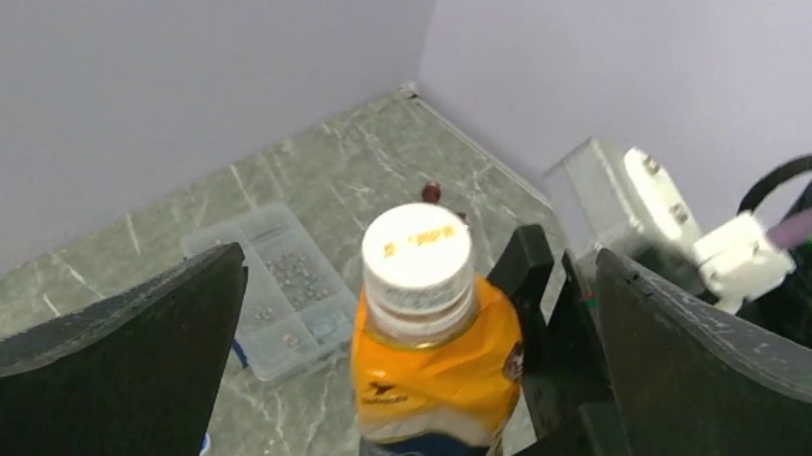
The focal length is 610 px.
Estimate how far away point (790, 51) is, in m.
0.683
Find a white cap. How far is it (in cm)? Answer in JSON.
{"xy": [417, 259], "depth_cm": 16.2}
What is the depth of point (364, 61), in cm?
93.4
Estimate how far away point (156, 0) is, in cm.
60.7
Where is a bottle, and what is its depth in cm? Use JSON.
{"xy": [438, 351], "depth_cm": 17.6}
